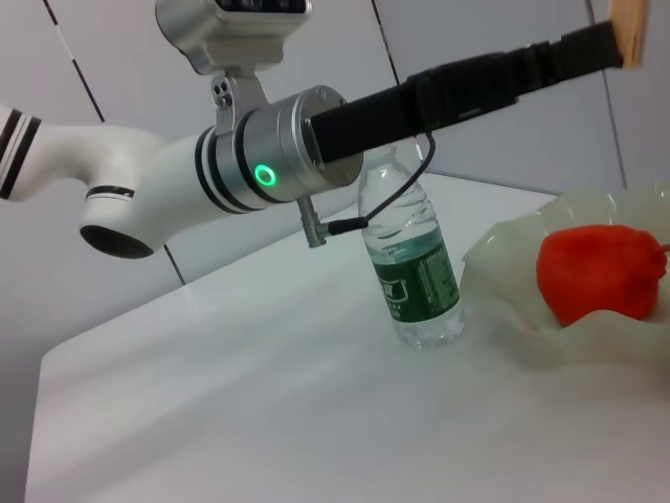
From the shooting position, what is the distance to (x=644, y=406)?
1.237ft

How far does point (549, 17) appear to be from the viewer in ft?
1.99

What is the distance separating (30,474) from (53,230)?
363 millimetres

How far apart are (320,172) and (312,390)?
240 mm

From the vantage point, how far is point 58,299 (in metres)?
0.84

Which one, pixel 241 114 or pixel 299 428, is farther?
pixel 299 428

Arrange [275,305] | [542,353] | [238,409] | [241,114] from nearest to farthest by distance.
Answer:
1. [241,114]
2. [542,353]
3. [238,409]
4. [275,305]

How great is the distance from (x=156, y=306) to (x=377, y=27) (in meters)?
0.50

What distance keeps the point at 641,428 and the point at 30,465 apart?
0.50m

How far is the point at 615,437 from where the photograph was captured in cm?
36.2

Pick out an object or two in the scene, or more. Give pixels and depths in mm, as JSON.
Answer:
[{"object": "pale-green fruit plate", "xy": [500, 262], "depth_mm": 523}, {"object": "orange", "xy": [602, 276], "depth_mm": 434}, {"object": "bottle", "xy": [411, 262], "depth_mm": 478}]

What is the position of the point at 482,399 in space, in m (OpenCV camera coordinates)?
(0.095, 0.100, 0.433)

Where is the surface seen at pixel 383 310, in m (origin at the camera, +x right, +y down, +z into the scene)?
(0.040, 0.055, 0.606)

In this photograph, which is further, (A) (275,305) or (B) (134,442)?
(A) (275,305)

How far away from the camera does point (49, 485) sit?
20.62 inches

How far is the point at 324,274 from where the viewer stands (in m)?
0.74

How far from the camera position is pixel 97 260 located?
851 millimetres

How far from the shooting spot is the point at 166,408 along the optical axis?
1.893 ft
